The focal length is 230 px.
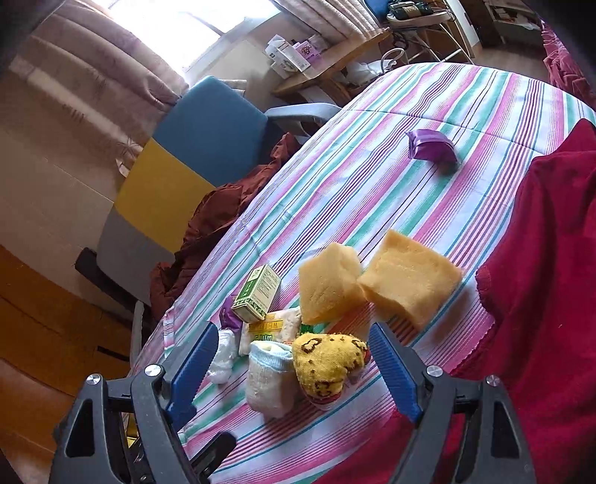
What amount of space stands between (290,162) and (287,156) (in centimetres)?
14.4

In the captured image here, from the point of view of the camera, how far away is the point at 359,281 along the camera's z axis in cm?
18.1

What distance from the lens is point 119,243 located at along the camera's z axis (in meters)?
0.909

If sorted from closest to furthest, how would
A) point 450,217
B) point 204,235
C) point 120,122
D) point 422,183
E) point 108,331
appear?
1. point 450,217
2. point 422,183
3. point 204,235
4. point 120,122
5. point 108,331

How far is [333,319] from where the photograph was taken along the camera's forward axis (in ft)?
0.703

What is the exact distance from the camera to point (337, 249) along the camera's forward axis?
215mm

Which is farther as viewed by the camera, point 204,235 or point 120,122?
point 120,122

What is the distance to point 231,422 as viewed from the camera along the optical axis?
23.9cm

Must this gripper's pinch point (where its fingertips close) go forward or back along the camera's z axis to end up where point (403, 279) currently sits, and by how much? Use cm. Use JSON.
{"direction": "forward", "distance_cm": 2.9}

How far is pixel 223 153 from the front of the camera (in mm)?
854

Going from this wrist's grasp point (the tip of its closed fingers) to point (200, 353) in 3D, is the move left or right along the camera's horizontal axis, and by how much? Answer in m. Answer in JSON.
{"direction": "left", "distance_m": 0.042}

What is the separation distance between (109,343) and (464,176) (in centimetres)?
178.6

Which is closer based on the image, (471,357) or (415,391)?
(415,391)

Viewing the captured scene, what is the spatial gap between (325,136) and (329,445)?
48.8 cm

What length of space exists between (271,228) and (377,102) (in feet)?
1.068

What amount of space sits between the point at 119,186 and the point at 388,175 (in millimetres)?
1334

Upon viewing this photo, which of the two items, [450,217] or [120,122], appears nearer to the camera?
[450,217]

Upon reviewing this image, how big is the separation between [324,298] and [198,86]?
104.4cm

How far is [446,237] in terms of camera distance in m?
0.176

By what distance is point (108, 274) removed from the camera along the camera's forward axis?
37.85 inches

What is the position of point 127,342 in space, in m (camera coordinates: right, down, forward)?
(-1.150, 0.571, 1.218)

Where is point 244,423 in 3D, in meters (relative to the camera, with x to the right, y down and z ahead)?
(-0.059, 0.201, 0.226)

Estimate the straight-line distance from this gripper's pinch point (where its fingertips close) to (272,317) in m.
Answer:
0.131

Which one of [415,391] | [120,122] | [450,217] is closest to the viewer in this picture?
[415,391]

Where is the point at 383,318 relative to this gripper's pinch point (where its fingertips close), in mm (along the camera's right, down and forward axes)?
(79, 15, 58)

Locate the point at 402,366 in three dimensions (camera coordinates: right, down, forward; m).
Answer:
(0.044, 0.042, 0.077)

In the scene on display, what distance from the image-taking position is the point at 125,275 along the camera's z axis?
981 mm
